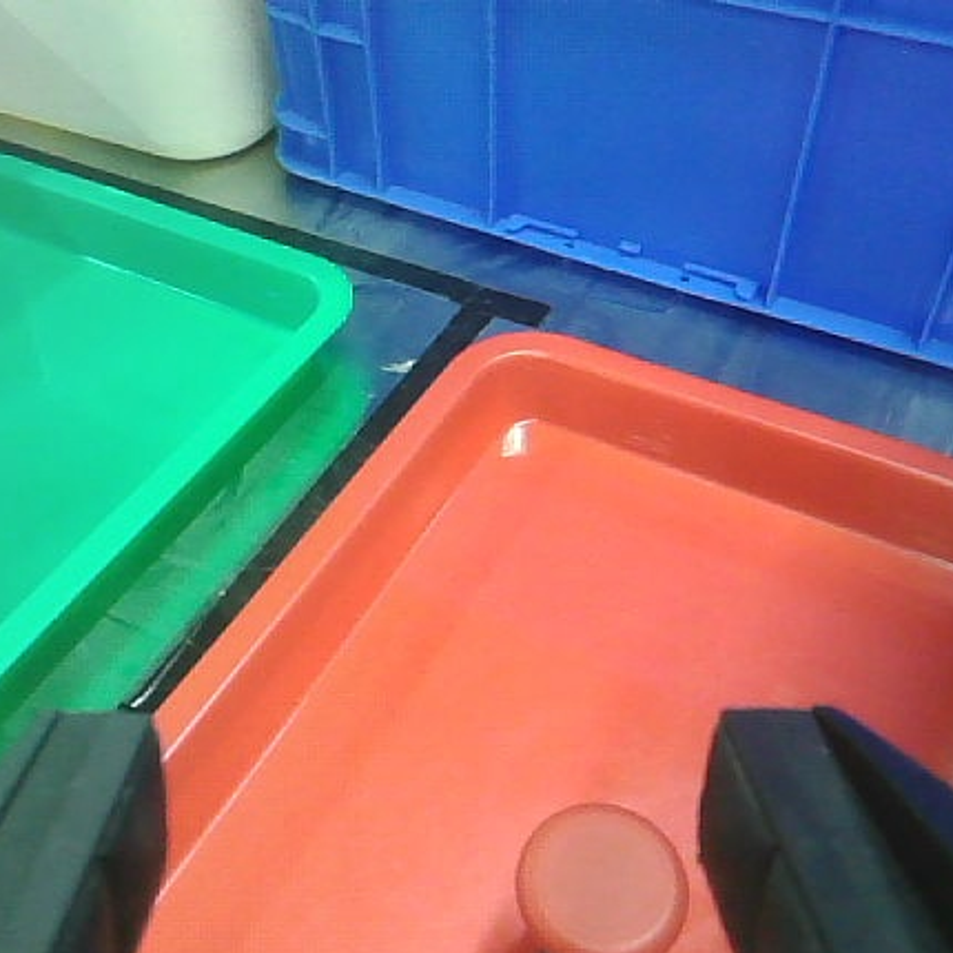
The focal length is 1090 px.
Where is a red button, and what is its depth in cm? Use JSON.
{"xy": [603, 892], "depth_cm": 24.2}
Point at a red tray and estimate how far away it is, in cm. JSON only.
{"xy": [599, 548], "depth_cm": 40.4}
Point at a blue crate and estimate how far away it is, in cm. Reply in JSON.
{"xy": [914, 178], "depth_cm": 41.8}
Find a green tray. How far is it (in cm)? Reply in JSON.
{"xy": [47, 344], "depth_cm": 50.1}
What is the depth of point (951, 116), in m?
0.395
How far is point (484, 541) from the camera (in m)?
0.408
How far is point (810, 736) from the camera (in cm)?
10.5
